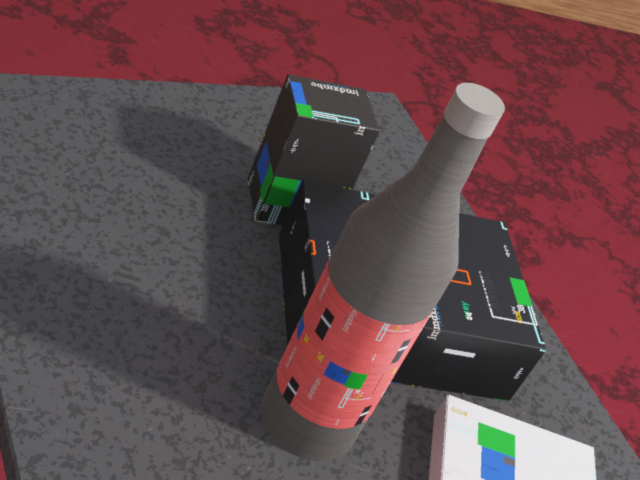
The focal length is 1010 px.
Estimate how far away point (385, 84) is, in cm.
307.7
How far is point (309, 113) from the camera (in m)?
0.837
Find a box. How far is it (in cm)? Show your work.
Location: (310, 143)
Edge pixels: (263, 137), (359, 174)
Size in the image = sqrt((359 - 263)^2 + (174 - 137)^2) = 103 px
Real size: about 9.3 cm
Distance = focal length * real size / size in the image = 1010 * 9.3 / 103 = 91.2 cm
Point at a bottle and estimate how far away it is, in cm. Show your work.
Location: (377, 290)
Edge pixels: (336, 244), (440, 296)
Size in the image = sqrt((440 - 336)^2 + (296 - 244)^2) = 116 px
Real size: about 7.4 cm
Distance = focal length * real size / size in the image = 1010 * 7.4 / 116 = 64.4 cm
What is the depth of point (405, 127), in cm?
110.6
